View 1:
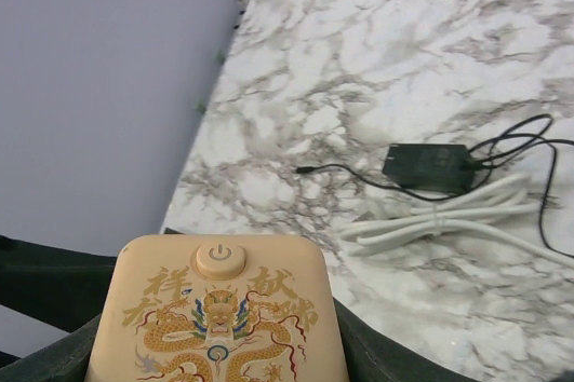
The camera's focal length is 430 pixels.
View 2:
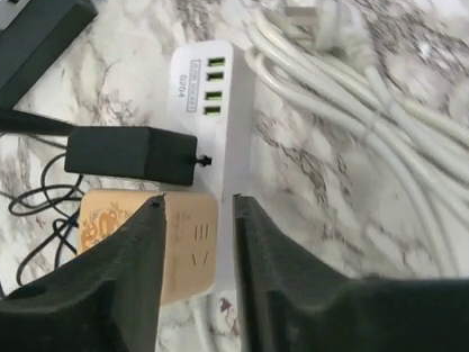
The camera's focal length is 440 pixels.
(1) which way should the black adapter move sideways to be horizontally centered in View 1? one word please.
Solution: Left.
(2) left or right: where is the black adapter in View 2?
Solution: Left.
